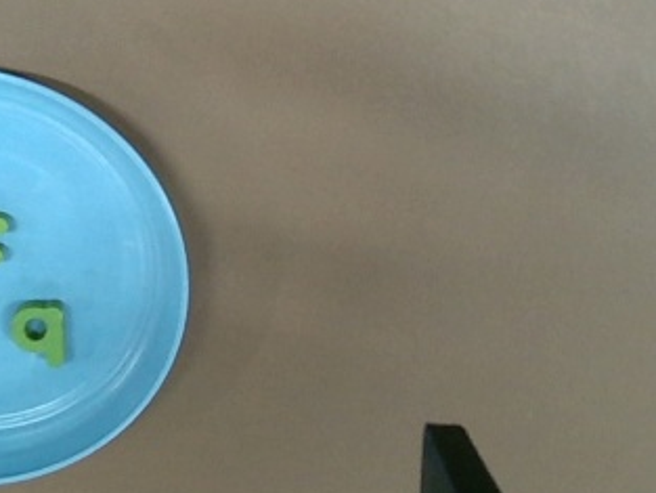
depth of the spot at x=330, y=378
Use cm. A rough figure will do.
About 43 centimetres.

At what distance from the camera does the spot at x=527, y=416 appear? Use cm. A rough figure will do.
I'd say 46 centimetres.

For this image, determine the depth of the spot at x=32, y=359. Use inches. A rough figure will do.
It's roughly 15 inches from the lens.

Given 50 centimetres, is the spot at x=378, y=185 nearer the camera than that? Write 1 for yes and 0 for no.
1

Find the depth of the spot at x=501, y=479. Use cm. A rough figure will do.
Estimated at 48 centimetres.

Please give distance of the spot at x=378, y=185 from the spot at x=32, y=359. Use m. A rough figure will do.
Roughly 0.19 metres in a straight line.

